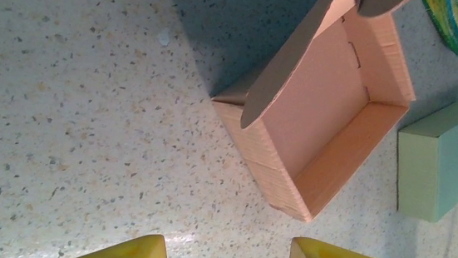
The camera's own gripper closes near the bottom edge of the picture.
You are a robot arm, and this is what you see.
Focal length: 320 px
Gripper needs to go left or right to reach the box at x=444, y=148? Right
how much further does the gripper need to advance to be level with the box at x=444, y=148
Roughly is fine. 0.23 m
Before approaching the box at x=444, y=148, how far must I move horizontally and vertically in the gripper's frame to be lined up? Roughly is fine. 0.23 m to the right and 0.09 m down
